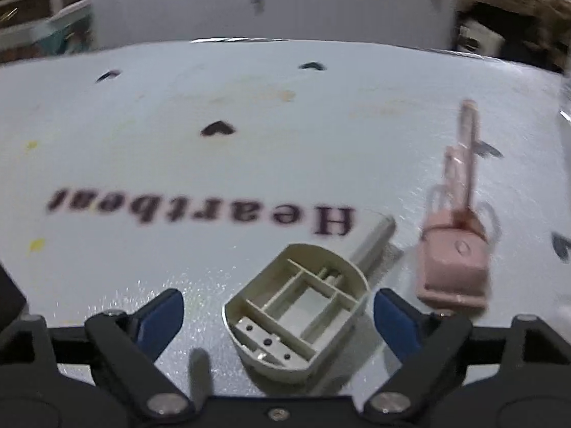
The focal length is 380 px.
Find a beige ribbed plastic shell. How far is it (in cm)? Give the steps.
Pixel: (300, 308)
Endpoints: (281, 253), (352, 324)
Size in the image = sqrt((352 - 281)^2 + (324 - 253)^2) = 100 px
Real size: about 4.2 cm
Distance from the camera = focal length * real size / size in the image = 380 * 4.2 / 100 = 16.0 cm
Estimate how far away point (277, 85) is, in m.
0.378
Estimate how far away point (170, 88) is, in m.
0.383
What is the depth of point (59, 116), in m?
0.348
